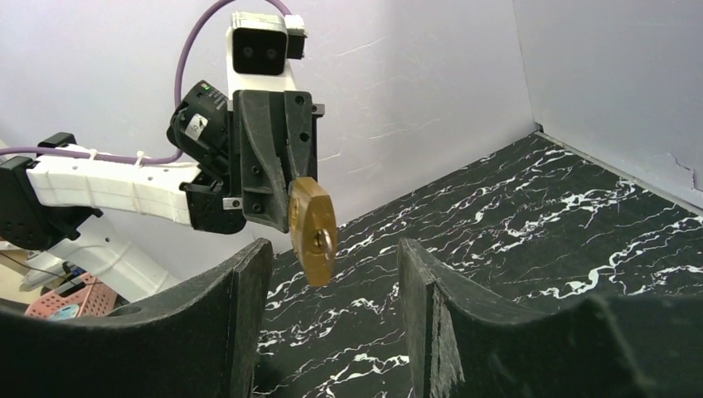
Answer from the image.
- the spot at pixel column 344, row 32 range from camera: 27.1 in.
- distance from the spot at pixel column 504, row 66 to the spot at pixel column 556, row 164: 9.7 in.
- distance from camera to the spot at pixel column 504, row 66: 30.7 in.
- estimated depth of the spot at pixel column 574, row 38: 24.1 in.
- greater camera distance (the spot at pixel column 458, row 323, the spot at pixel column 210, row 159): The spot at pixel column 210, row 159.
- 3D dist the spot at pixel column 574, row 38 to the spot at pixel column 579, row 124: 6.6 in.
- Distance (the spot at pixel column 458, row 323, the spot at pixel column 344, row 32): 28.1 in.
- the spot at pixel column 556, row 164 camera range: 27.4 in.
